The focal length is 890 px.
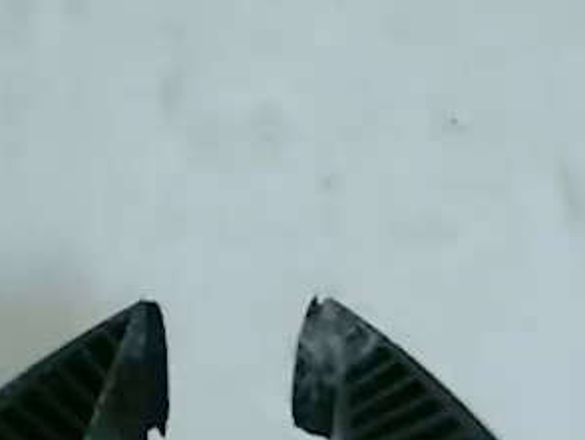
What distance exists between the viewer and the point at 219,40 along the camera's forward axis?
0.627 ft

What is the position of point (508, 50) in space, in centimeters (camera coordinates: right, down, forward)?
(5.0, -3.9, 21.4)

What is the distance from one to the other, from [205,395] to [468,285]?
0.07 metres

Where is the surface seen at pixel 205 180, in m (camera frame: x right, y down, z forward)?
(-0.018, -0.008, 0.184)

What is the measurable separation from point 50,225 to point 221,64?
0.164 feet

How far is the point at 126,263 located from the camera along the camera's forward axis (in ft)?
0.58

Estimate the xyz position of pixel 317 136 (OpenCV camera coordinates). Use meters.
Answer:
(0.005, -0.018, 0.194)

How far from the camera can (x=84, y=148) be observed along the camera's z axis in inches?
6.97

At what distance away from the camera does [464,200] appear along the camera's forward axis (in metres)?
0.20

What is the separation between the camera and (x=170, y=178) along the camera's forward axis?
18.1cm

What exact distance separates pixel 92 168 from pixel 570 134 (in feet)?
0.37

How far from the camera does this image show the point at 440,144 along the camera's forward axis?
0.672ft

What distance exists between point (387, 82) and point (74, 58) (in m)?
0.07

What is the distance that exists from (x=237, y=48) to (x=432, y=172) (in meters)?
0.05

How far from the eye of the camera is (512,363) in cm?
20.2

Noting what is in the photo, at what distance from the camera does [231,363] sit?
18.0 centimetres

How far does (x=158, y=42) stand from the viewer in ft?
0.61

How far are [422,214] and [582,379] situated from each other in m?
0.05
